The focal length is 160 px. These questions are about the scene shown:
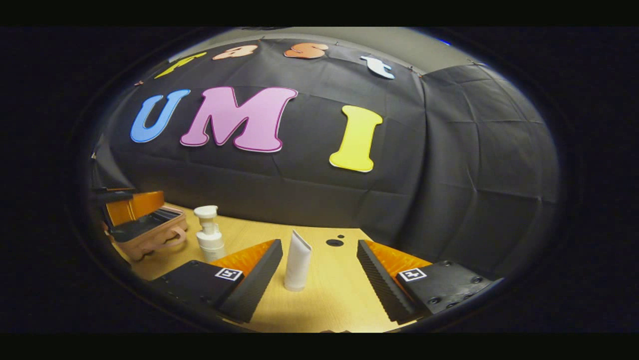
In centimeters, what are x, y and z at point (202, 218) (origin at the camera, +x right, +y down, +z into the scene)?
(-18.1, 6.0, 18.9)

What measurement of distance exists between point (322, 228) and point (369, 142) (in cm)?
43.2

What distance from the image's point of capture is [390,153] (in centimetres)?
61.6

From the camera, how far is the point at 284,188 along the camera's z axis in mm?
538

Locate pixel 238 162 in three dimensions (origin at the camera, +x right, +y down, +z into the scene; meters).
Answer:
(-0.273, -0.080, 0.472)

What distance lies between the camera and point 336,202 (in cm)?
59.8

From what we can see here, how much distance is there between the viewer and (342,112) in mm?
533

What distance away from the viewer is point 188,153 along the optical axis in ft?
1.337

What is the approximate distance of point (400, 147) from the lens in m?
0.629

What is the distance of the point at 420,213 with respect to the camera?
25.66 inches

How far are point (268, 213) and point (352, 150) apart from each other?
16.11 inches

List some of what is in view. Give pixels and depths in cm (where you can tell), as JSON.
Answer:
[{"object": "white tube", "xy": [297, 260], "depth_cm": 22.0}, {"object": "suitcase", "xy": [149, 235]}, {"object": "white pump bottle", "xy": [209, 235], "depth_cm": 20.0}]

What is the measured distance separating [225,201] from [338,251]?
0.438 meters

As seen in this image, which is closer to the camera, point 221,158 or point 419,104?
point 221,158

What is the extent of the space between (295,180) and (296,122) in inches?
8.80

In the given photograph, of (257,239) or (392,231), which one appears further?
(392,231)

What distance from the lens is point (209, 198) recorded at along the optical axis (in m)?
0.483

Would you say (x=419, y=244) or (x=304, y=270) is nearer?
(x=304, y=270)
